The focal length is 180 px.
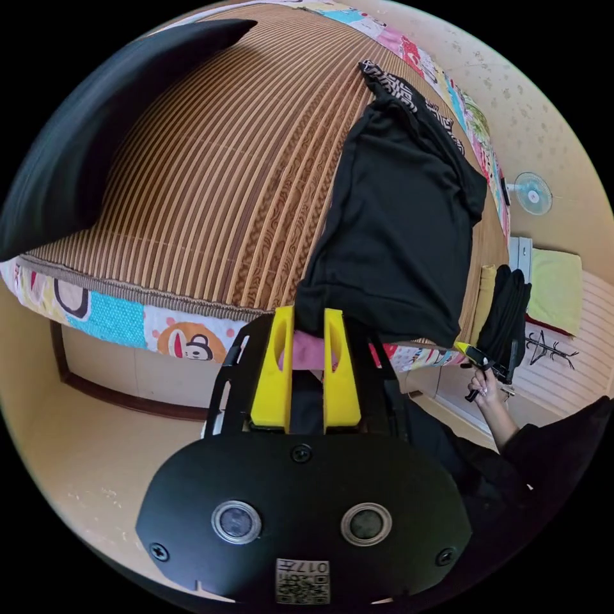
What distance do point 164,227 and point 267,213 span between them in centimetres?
10.0

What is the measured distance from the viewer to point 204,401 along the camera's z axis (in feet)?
2.86

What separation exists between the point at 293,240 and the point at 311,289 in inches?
2.22

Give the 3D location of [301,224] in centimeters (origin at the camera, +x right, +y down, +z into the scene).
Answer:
(-0.8, -9.7, 18.3)

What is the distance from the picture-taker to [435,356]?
1.383 feet

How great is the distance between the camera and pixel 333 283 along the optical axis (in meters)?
0.22

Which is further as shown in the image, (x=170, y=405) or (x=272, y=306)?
(x=170, y=405)

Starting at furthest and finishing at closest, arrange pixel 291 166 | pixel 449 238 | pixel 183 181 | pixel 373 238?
pixel 449 238 > pixel 373 238 > pixel 291 166 > pixel 183 181

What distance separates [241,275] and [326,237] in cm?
10.2

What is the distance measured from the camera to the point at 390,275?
247mm

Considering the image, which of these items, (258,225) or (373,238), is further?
(373,238)

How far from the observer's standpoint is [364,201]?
0.20 m

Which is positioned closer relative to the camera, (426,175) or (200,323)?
(200,323)

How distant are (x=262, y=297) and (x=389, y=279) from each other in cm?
18.1

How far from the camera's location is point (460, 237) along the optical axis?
0.33m

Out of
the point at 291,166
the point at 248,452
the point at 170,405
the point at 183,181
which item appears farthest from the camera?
the point at 170,405

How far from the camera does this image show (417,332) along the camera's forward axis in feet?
0.99

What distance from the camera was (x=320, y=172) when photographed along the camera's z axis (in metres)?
0.17

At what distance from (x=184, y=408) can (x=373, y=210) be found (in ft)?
3.99

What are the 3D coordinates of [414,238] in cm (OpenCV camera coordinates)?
(17.7, -12.6, 25.8)

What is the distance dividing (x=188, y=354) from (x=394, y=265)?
294mm

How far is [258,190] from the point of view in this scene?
15.1cm

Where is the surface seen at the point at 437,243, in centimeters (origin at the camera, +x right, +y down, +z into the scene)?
(25.8, -14.0, 29.1)
